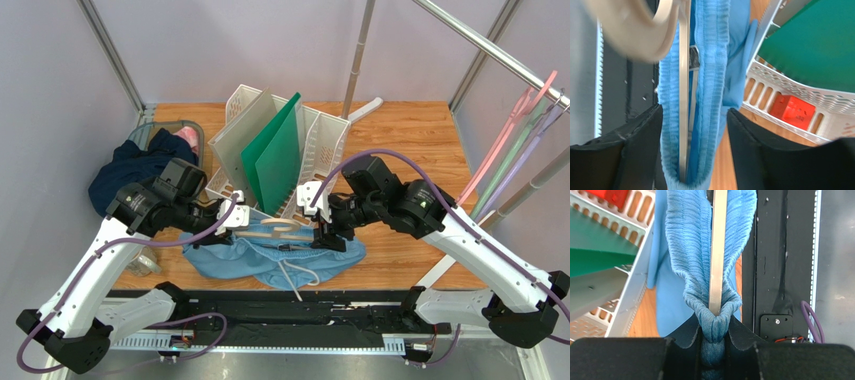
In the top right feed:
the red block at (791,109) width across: 2.2 in.
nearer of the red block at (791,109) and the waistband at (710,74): The waistband.
